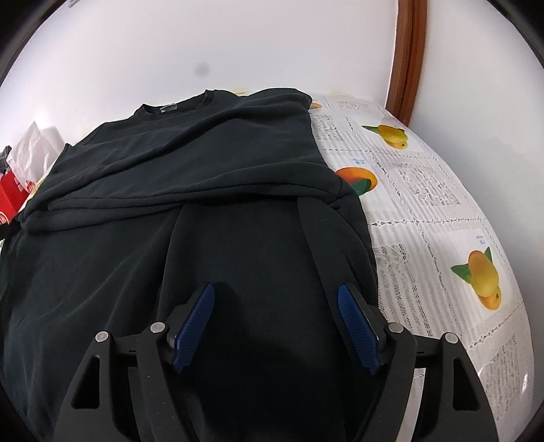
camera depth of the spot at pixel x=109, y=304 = 4 inches.
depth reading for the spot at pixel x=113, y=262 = 5 inches.
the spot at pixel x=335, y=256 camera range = 5 inches.
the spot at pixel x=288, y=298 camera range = 4 inches.
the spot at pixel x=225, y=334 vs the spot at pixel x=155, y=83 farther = The spot at pixel x=155, y=83.
